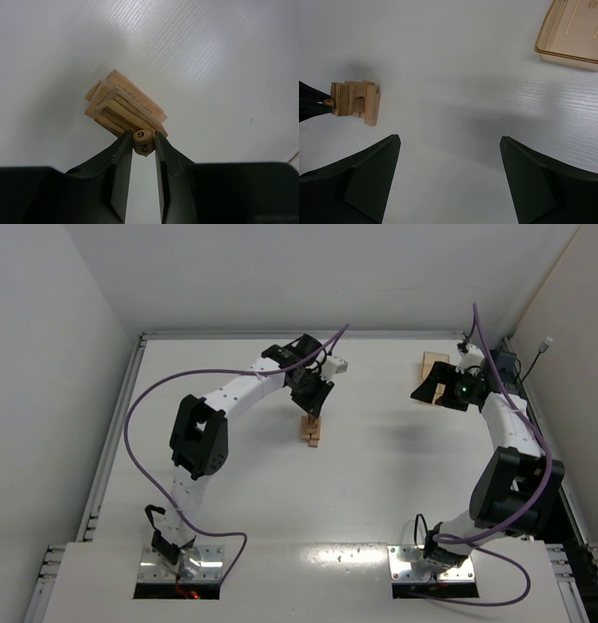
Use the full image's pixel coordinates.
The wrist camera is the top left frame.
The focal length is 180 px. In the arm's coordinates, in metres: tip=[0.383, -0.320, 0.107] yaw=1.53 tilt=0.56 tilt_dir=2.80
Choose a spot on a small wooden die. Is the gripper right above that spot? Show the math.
Small wooden die: pixel (143, 142)
Where the gripper would land: (142, 134)
Gap right in the image ≈ -0.001 m
Gap up in the image ≈ -0.001 m
Image right, in the arm's axes = (cos(yaw), sin(yaw)) = (cos(1.53), sin(1.53)) = (0.041, 0.999)
Image up, in the arm's axes = (-sin(yaw), cos(yaw)) = (-0.999, 0.041)
Move = gap right * image right + gap up * image up = -0.001 * (0.041, 0.999) + (-0.001) * (-0.999, 0.041) = (0.001, -0.001) m
Goal = tip + move = (0.383, -0.320) + (0.001, -0.001) = (0.384, -0.321) m
Distance to move = sqrt(0.001^2 + (-0.001)^2) = 0.001 m
Lined up (within 0.02 m)? 0.001 < 0.02, so yes
